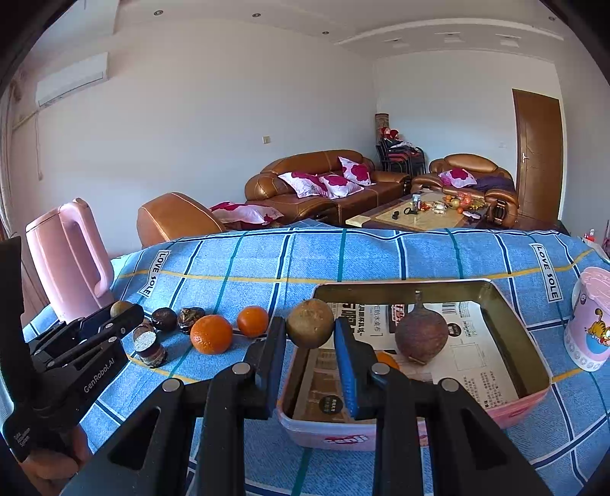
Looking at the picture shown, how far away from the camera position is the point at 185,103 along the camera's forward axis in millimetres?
1691

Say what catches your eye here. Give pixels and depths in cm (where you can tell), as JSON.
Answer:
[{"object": "coffee table", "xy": [422, 213], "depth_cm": 148.9}, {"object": "pink cup", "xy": [589, 317]}, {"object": "orange", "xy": [386, 359]}, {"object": "dark purple bulb-shaped fruit", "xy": [421, 335], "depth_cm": 16.8}, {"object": "pink tin box", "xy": [516, 404]}]

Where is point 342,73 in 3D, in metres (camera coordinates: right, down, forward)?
(0.573, -3.067, 2.868)

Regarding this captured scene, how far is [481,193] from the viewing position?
2.258 meters

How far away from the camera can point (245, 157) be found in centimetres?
234.3

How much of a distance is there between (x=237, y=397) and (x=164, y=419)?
0.081 ft

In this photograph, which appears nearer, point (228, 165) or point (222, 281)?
point (222, 281)

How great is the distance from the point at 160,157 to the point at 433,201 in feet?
8.051

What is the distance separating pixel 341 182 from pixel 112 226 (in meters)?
2.370

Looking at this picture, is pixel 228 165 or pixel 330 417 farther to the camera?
pixel 228 165

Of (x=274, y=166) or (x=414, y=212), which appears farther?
(x=274, y=166)

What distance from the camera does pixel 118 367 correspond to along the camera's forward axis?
0.098 metres

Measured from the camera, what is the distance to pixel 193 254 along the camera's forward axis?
1.163ft

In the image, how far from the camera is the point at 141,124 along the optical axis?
1.469 m

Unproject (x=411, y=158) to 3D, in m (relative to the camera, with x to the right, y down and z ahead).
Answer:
(1.644, -1.646, 3.191)

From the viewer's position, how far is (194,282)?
323mm

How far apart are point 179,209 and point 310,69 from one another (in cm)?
293.7

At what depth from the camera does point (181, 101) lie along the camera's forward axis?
1648 millimetres
